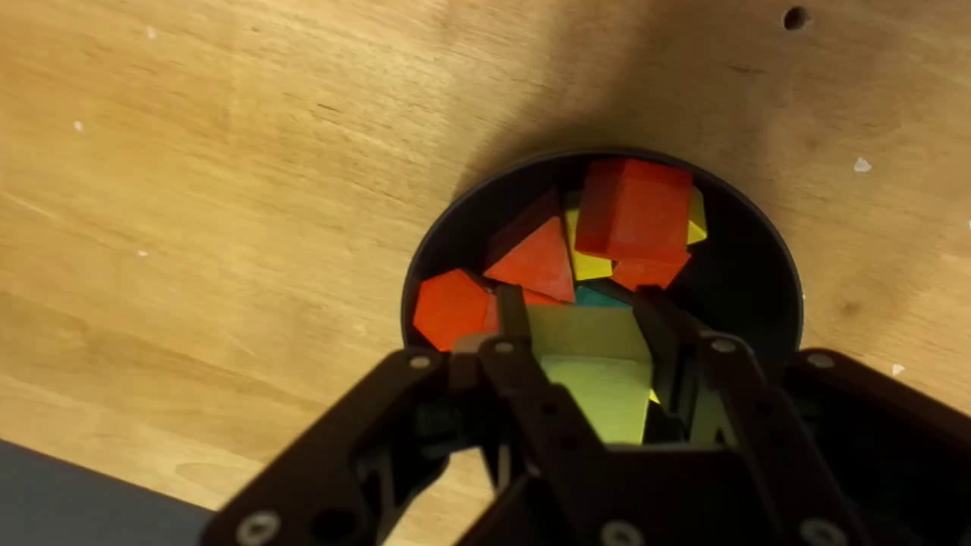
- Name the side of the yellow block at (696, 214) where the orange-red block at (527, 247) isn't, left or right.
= right
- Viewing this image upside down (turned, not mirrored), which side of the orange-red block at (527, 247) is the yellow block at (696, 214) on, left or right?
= left
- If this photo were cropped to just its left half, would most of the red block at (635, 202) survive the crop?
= no
